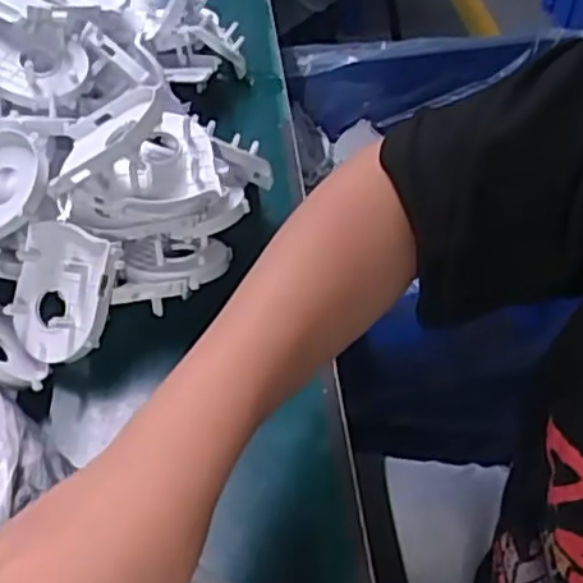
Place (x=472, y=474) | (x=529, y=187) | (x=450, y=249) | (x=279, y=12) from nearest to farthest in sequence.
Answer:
(x=529, y=187), (x=450, y=249), (x=472, y=474), (x=279, y=12)

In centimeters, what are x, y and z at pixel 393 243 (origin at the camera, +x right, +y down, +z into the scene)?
(5.0, -2.4, 38.0)

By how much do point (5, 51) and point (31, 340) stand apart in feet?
0.643

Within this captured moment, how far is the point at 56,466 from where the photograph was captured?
0.399 metres

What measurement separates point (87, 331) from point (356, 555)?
197mm

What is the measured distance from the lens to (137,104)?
0.477 m

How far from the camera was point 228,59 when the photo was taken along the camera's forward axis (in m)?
0.674

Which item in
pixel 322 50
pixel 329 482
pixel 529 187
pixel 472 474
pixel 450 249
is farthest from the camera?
pixel 322 50

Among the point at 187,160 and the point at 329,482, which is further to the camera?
the point at 187,160

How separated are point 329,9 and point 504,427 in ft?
2.720

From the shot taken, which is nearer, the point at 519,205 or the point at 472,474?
the point at 519,205

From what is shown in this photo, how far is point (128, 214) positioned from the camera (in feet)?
1.548

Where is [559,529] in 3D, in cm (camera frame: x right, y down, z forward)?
(10.9, 9.7, 31.3)

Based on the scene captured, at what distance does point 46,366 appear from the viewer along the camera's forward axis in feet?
1.536

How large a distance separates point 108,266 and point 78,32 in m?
0.194

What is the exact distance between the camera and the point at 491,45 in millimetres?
959

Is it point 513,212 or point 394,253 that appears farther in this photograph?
point 394,253

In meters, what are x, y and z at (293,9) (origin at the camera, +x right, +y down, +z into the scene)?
(0.003, -0.463, 1.264)

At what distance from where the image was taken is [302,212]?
39.1 centimetres

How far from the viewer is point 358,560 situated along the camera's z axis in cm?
40.4

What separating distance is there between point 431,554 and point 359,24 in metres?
1.167

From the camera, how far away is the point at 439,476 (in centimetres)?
60.2

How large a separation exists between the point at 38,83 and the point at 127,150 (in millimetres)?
112
